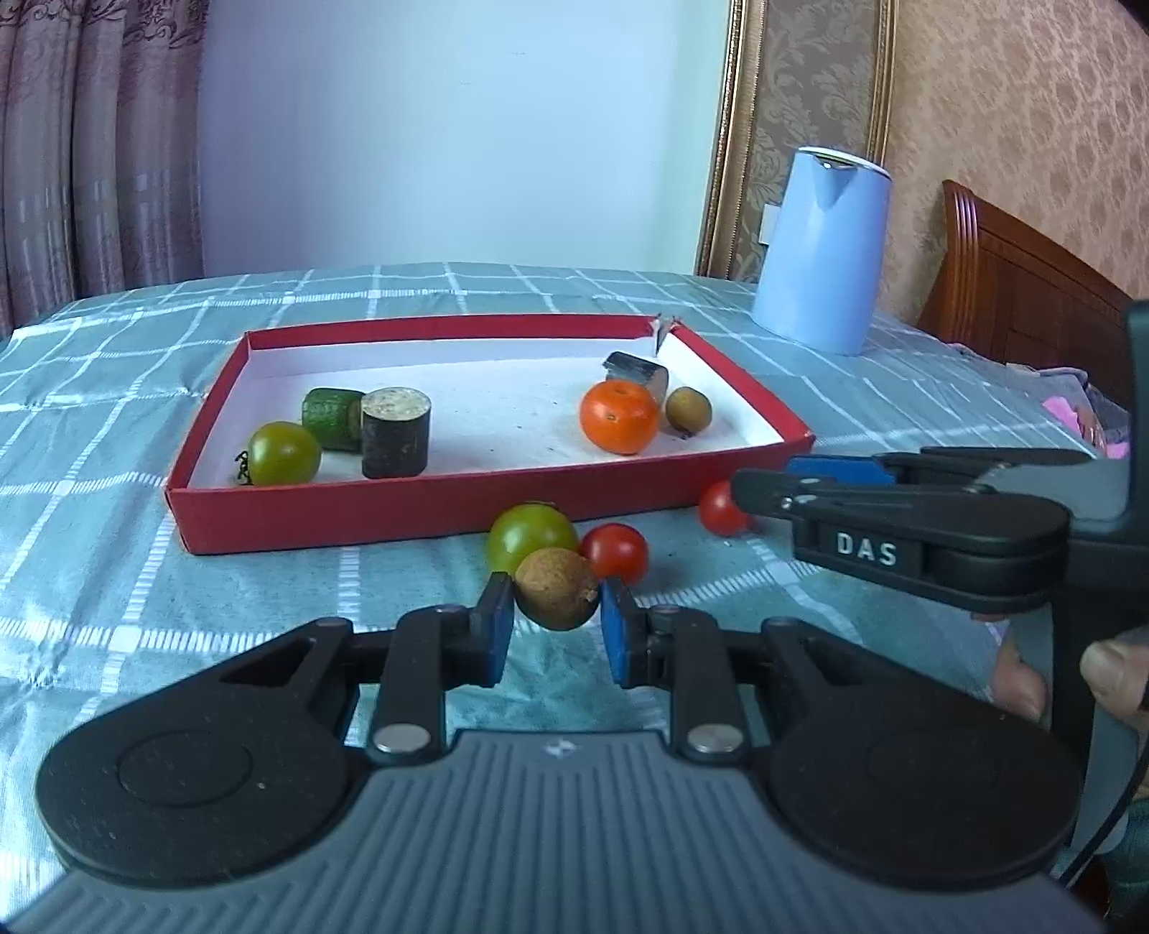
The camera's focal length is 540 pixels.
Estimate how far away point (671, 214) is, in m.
1.10
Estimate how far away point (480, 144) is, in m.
1.02
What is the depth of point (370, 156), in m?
1.01
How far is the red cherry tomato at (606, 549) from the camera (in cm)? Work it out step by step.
Actual size ≈ 2.6 cm
Edge pixels: (581, 544), (648, 559)
Size in pixels = √((648 − 581)² + (559 − 544)²) = 69 px
Distance = focal length × actual size ÷ size in pixels = 540 × 2.6 ÷ 69 = 20.3 cm
